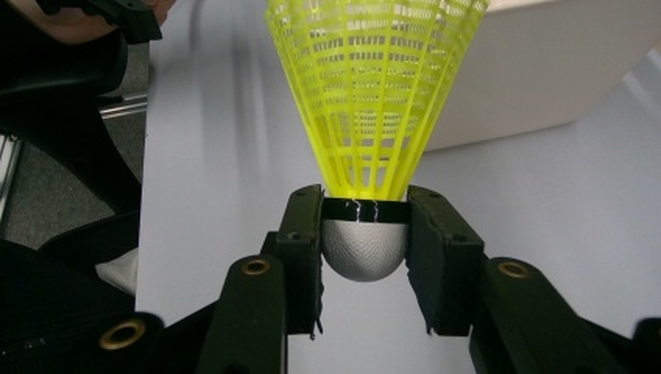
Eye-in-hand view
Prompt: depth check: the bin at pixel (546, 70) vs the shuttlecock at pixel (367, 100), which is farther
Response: bin

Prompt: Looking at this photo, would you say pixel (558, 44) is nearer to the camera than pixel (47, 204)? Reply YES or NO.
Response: YES

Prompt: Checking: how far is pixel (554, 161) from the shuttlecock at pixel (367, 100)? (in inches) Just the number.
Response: 10.6

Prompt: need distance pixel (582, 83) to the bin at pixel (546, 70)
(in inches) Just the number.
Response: 1.8

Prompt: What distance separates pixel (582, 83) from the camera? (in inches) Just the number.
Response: 9.2

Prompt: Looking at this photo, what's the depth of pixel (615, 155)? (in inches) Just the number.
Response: 11.2

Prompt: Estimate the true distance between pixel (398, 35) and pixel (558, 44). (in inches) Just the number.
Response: 6.4

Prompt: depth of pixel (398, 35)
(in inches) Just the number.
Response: 3.2

